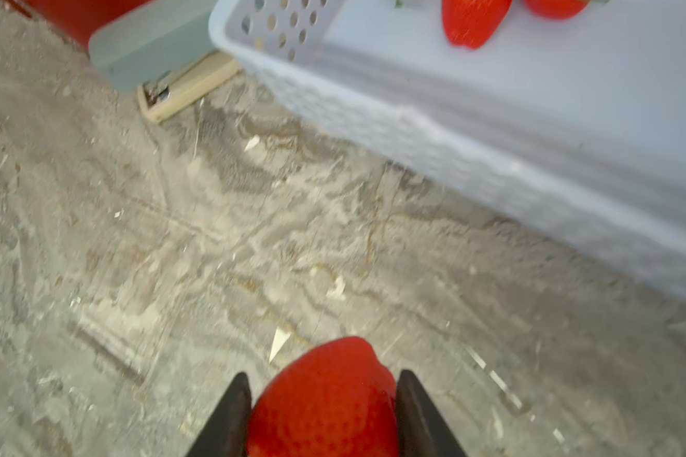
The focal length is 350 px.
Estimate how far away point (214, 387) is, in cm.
22.4
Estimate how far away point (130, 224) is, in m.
0.277
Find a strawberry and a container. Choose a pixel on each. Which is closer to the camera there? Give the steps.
Strawberry: pixel (323, 428), depth: about 7.5 cm
Container: pixel (642, 126), depth: about 19.3 cm
Compare the depths: 7.5 < 19.3
Closer: strawberry
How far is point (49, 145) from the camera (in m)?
0.328
